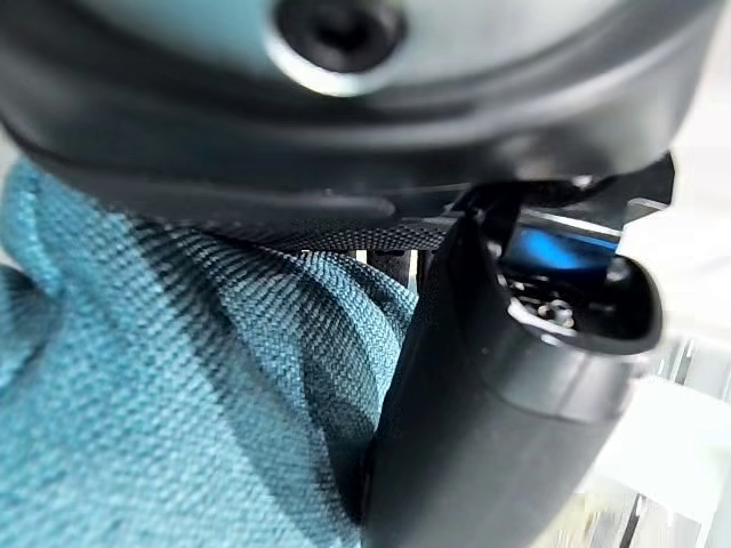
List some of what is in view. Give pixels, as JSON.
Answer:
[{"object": "blue fabric", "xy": [170, 377]}]

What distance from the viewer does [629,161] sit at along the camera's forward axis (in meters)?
0.061

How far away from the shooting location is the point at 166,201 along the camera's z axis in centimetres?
6.4

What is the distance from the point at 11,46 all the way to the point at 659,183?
0.373 feet

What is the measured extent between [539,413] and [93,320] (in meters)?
0.090

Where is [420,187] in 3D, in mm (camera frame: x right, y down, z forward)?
(7, -19, 65)

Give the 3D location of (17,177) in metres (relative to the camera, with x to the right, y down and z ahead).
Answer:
(-0.076, -0.023, 0.071)

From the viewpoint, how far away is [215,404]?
74 millimetres

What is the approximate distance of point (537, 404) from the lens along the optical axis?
6.8 centimetres

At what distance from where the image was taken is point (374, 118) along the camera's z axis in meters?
0.053

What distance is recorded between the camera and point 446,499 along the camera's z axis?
82 mm

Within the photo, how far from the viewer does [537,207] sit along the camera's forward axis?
0.068 meters

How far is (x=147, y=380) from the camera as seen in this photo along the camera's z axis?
2.68 inches

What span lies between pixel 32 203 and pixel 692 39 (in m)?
0.118
